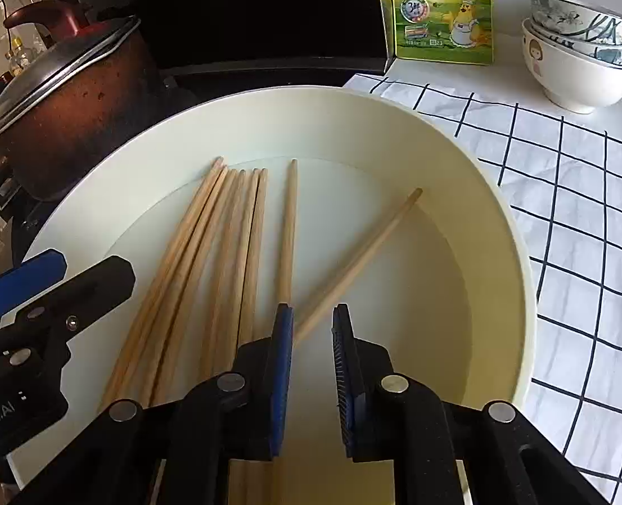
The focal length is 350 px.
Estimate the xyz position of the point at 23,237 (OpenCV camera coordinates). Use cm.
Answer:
(-27.6, -1.1, 24.7)

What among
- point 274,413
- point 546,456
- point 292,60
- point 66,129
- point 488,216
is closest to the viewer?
point 546,456

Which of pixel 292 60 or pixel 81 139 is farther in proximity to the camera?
pixel 292 60

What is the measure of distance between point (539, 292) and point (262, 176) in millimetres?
202

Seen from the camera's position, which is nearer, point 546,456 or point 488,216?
point 546,456

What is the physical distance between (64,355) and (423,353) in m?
0.149

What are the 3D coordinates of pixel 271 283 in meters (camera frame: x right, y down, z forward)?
(-0.022, 0.018, 0.194)

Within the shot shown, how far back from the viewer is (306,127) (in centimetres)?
22.5

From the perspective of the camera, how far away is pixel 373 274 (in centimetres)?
18.4

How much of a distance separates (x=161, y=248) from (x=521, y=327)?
222 mm

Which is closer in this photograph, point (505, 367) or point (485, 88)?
point (505, 367)

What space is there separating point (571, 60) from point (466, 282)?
242mm

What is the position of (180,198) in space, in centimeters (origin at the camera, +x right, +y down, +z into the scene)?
(-10.3, -4.2, 25.5)

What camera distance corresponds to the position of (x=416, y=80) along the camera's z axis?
1.099 ft

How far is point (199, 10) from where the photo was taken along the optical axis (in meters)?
0.392

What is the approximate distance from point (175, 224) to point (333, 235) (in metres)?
0.119

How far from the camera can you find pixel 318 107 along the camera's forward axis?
0.211 meters

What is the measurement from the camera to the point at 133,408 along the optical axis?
6.6 centimetres

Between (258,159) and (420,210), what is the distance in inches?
5.02

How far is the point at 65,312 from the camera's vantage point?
0.092 metres

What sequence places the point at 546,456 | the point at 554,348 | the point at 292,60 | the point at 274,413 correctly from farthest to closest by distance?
the point at 292,60
the point at 554,348
the point at 274,413
the point at 546,456

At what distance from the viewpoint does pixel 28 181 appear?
0.220 m

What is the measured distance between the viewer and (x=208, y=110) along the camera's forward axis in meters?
0.227
